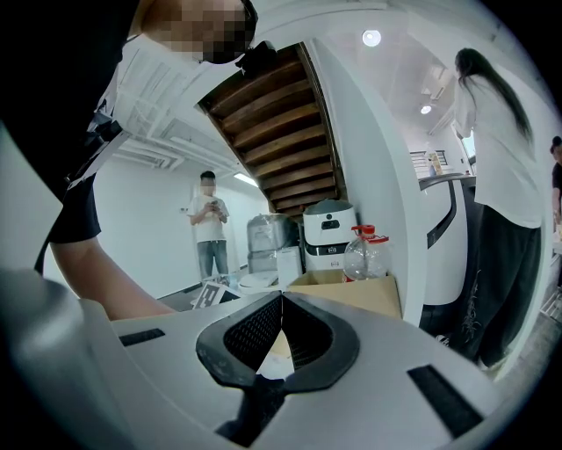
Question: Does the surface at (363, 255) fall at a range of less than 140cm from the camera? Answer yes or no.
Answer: yes

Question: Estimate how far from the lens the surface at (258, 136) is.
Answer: About 143cm.

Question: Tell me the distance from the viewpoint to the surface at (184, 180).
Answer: The camera is 208cm from the surface at (184, 180).

